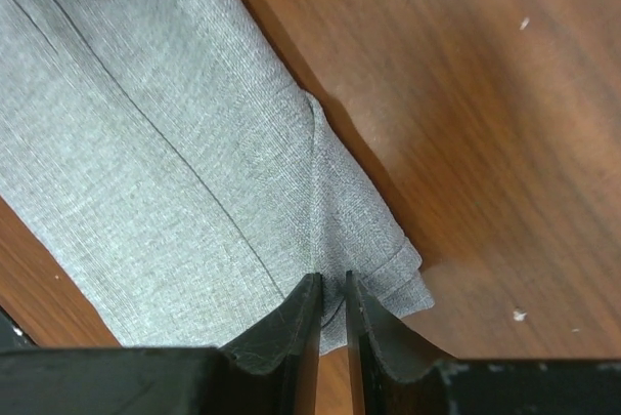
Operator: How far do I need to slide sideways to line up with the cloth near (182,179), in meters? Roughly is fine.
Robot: Roughly 0.06 m to the left.
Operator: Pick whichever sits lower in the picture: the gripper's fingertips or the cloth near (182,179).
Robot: The gripper's fingertips are lower in the picture.
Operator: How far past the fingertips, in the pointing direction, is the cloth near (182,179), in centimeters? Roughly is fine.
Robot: Approximately 5 cm.
